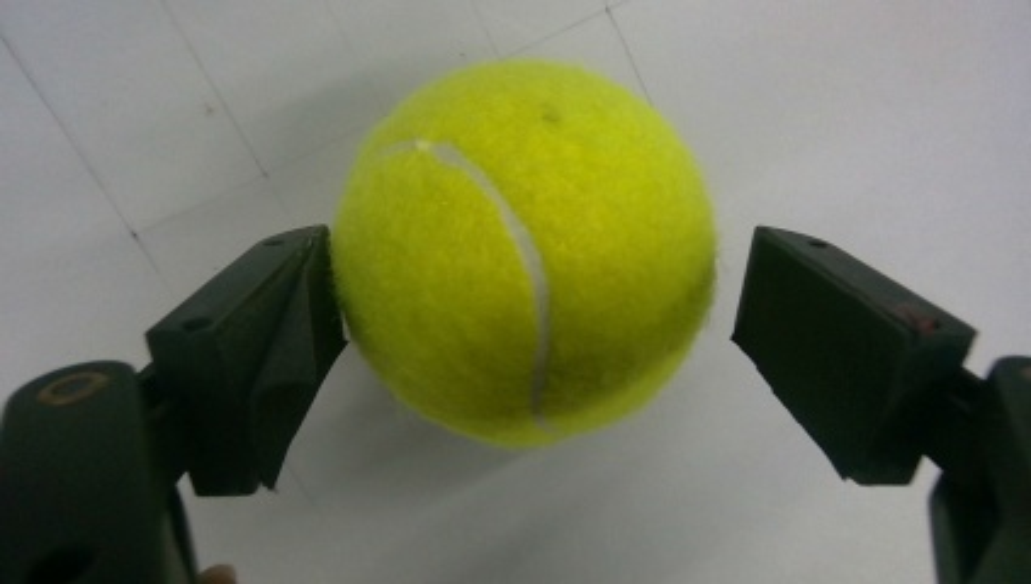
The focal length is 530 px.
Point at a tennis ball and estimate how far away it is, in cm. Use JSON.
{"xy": [524, 234], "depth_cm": 6.5}
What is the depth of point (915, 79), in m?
0.150
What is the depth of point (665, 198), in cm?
7.2
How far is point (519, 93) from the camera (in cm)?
7.3
